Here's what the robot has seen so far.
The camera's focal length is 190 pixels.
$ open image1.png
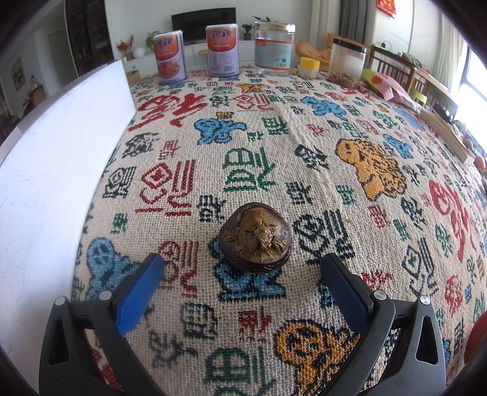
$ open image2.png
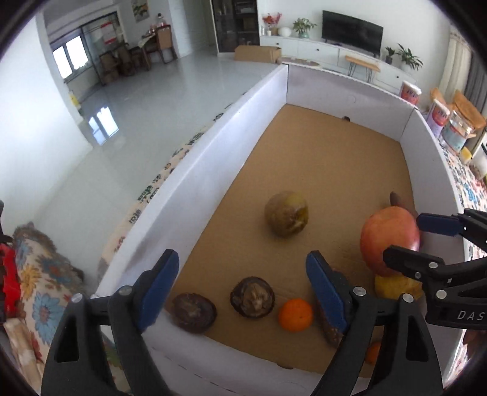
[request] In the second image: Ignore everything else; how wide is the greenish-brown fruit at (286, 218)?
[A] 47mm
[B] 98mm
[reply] A
